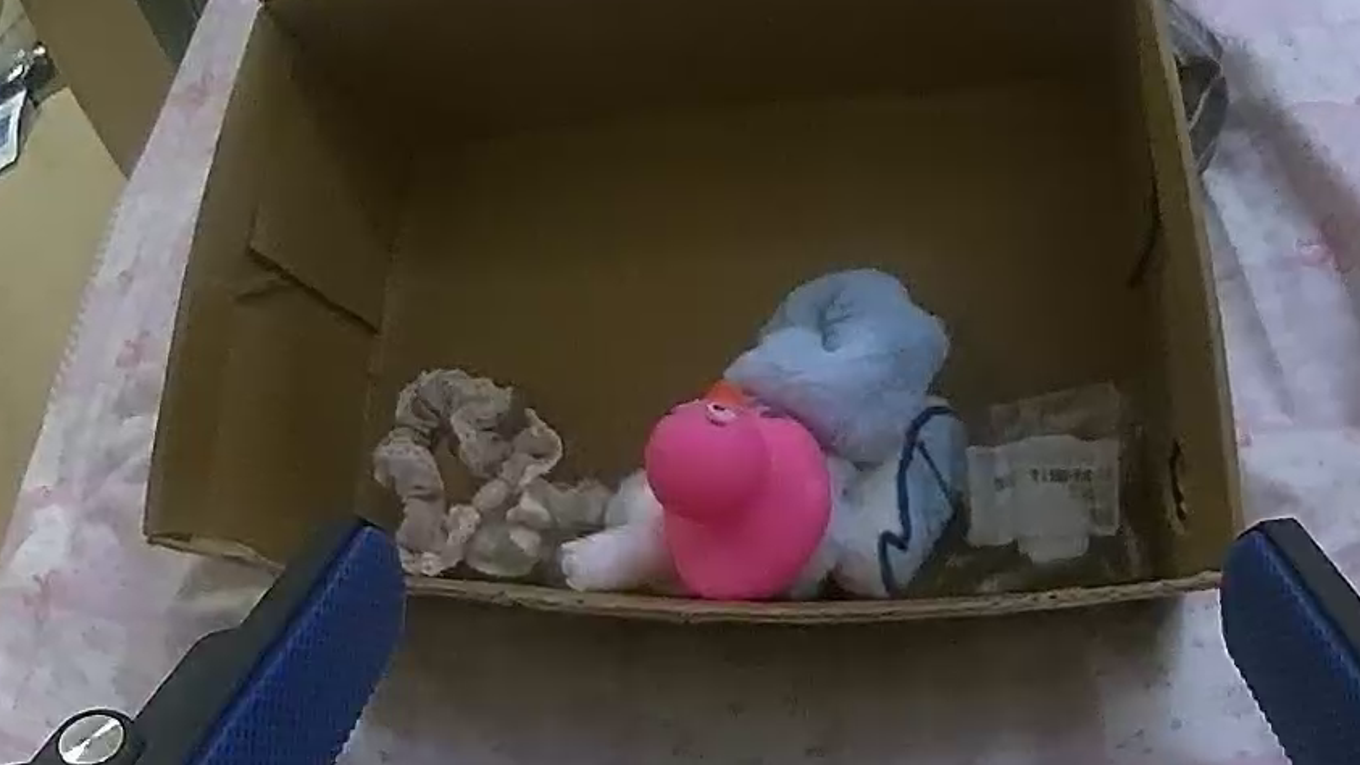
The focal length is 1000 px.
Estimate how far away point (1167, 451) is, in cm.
25.1
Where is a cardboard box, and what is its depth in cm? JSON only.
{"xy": [554, 152], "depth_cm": 37.0}
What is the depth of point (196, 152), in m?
0.48
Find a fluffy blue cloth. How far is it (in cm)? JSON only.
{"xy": [849, 355], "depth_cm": 25.2}
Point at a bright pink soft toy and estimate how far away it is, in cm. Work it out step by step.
Location: (742, 486)
Endpoints: (663, 518), (827, 472)
Apparent span = sqrt((827 - 663)^2 + (518 - 472)^2) = 170 px
True span ≈ 4.0 cm
Distance from the camera = focal length * true span / apparent span = 1000 * 4.0 / 170 = 23.5 cm
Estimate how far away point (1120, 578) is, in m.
0.26
